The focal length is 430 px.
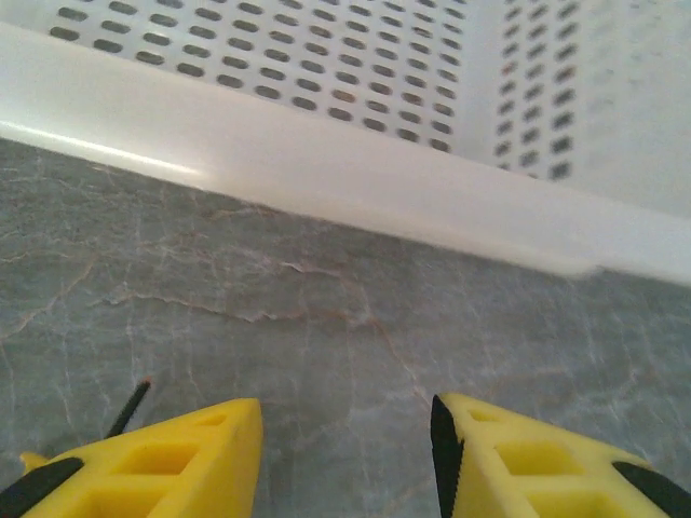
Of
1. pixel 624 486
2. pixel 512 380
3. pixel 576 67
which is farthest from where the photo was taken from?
pixel 512 380

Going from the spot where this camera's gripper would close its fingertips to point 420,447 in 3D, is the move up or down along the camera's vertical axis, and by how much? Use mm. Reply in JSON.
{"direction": "down", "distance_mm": 41}

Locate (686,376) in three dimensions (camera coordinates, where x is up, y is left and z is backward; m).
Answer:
(-0.059, -0.176, -0.214)

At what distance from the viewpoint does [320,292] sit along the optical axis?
0.568 ft

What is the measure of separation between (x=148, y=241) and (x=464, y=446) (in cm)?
13.5

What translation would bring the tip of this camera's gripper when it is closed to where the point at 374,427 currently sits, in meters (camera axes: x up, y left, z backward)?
(-0.031, -0.012, -0.073)

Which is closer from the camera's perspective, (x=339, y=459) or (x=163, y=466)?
(x=163, y=466)

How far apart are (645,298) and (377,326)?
14.9 centimetres

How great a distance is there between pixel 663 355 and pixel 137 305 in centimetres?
24.7

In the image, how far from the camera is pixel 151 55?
0.568 feet

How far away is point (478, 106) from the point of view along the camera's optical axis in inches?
8.07

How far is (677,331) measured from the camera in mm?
219

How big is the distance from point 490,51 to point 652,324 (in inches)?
6.34

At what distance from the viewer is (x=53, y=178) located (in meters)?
0.15

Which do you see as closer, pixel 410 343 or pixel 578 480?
pixel 578 480

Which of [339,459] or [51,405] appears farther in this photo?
[339,459]

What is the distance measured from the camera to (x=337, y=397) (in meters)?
0.17

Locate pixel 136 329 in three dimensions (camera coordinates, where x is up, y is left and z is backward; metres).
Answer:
(-0.025, 0.073, -0.152)

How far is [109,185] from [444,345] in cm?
14.9

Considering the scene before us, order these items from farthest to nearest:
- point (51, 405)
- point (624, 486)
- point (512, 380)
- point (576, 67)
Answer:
point (512, 380) → point (576, 67) → point (51, 405) → point (624, 486)

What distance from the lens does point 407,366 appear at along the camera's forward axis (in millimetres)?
176

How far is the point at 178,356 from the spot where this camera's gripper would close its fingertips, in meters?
0.09

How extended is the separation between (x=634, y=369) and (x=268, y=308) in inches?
7.12

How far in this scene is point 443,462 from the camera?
0.275 feet

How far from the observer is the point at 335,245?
0.18m

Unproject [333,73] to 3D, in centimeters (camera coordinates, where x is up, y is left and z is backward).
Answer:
(8.6, 0.3, -19.5)

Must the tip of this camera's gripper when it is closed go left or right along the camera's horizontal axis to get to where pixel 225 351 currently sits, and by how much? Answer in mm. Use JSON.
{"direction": "left", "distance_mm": 44}
